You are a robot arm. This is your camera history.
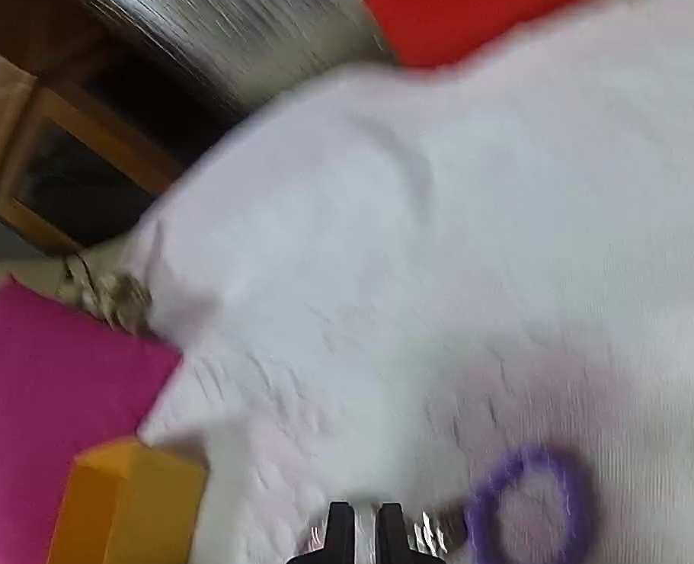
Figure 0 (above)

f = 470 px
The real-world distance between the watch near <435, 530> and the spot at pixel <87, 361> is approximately forty-eight centimetres.
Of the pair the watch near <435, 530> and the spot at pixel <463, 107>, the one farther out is the spot at pixel <463, 107>.
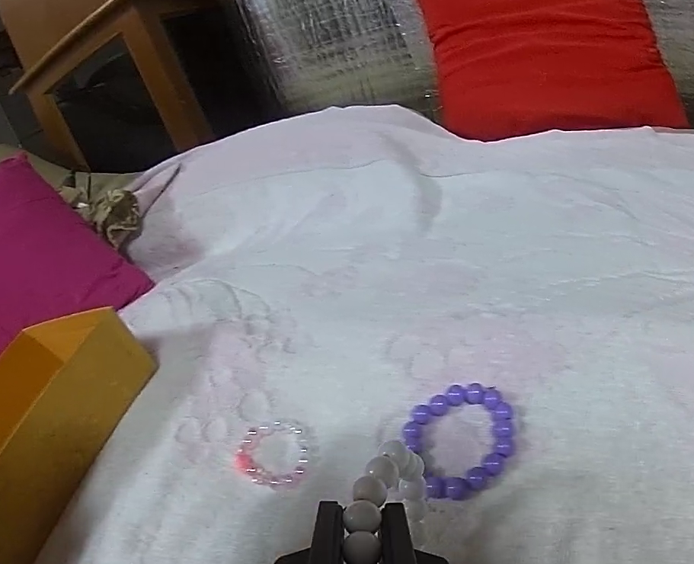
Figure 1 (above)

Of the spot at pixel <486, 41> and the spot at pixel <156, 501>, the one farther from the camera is the spot at pixel <486, 41>.
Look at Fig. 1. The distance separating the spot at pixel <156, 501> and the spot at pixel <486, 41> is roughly seventy-nine centimetres.
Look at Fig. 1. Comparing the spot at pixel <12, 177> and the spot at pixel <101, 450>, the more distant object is the spot at pixel <12, 177>.
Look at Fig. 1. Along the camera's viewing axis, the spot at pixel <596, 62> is sixty-one centimetres out.
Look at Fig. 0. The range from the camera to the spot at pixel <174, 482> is twenty-nine centimetres.
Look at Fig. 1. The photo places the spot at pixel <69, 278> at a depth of forty-nine centimetres.
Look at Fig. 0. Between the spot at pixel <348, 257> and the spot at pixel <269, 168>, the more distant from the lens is the spot at pixel <269, 168>.
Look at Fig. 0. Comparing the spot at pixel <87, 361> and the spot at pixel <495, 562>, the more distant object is the spot at pixel <87, 361>.
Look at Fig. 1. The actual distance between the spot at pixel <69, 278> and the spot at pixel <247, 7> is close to seventy-four centimetres.
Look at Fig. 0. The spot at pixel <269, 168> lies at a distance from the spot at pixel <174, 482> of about thirty-five centimetres.
